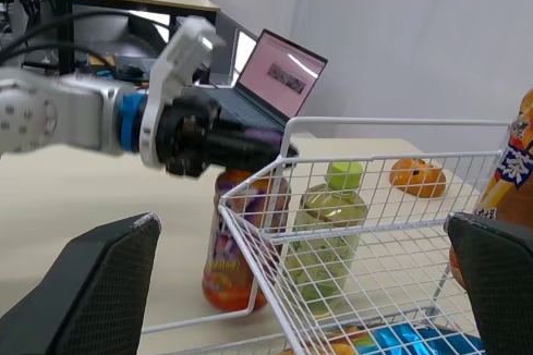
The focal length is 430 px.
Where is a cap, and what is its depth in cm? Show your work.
Pixel: (344, 174)
Edges: (326, 175), (362, 175)
Span in the image = 362 - 326 = 36 px
Real span ≈ 2.8 cm
Depth = focal length · real span / span in the image = 430 · 2.8 / 36 = 33.4 cm
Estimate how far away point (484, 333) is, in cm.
8.7
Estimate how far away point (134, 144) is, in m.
0.34
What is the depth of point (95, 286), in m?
0.07
